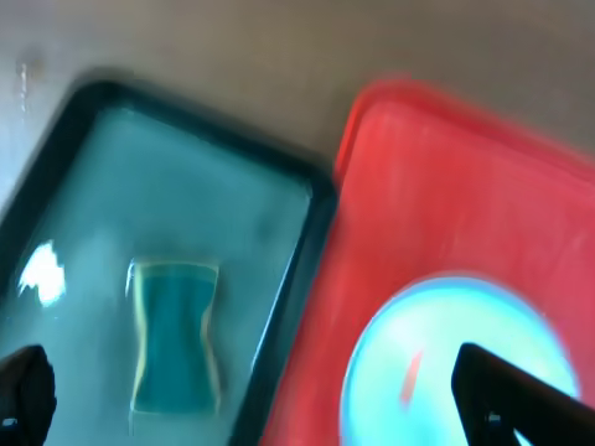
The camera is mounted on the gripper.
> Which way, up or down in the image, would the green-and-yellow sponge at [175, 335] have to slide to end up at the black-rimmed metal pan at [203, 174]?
Up
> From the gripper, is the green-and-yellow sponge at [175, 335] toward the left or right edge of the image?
Left
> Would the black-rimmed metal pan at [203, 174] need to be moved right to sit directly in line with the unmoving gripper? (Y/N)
Y
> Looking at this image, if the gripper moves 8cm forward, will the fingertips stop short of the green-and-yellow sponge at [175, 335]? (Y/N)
Y
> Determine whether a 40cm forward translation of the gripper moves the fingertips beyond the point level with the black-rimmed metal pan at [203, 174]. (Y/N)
Y
